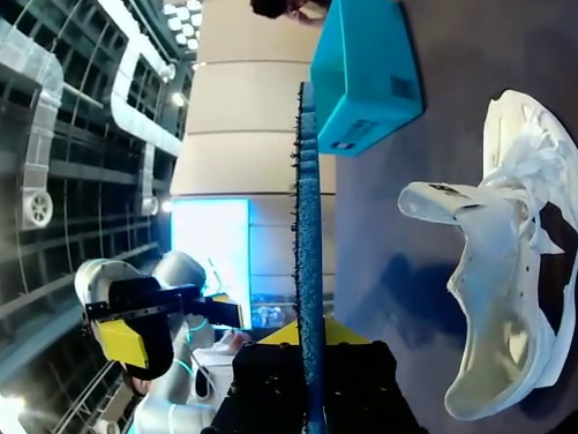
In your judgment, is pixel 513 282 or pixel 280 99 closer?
pixel 513 282

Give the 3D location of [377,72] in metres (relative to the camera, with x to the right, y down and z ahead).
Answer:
(0.138, -0.242, 0.330)

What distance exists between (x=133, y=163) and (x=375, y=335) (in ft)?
20.112

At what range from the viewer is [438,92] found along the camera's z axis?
0.292 meters

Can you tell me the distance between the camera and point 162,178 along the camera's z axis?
5698mm

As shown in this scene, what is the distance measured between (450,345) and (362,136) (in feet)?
1.479

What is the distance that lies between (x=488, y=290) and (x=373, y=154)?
47.8 cm

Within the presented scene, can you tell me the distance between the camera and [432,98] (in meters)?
0.312

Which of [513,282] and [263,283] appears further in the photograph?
[263,283]

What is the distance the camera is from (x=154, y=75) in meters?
4.637

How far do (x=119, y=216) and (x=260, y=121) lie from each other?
4540mm

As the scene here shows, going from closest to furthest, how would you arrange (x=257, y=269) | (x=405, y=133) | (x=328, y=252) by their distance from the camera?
(x=405, y=133), (x=257, y=269), (x=328, y=252)

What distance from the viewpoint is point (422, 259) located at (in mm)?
359

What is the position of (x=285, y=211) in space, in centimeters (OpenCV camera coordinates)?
(-2.8, -4.2, 196.0)

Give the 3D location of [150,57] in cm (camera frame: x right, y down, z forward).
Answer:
(-334.4, -373.5, 409.5)

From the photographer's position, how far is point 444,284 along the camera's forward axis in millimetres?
295

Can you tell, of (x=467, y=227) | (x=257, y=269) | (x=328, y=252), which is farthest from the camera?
(x=328, y=252)

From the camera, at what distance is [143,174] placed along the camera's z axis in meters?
4.951

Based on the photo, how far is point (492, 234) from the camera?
0.297 ft

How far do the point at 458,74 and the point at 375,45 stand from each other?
6.33 inches

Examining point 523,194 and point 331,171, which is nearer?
point 523,194

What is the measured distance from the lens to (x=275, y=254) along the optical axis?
1.980m

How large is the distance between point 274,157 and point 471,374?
2.068 m
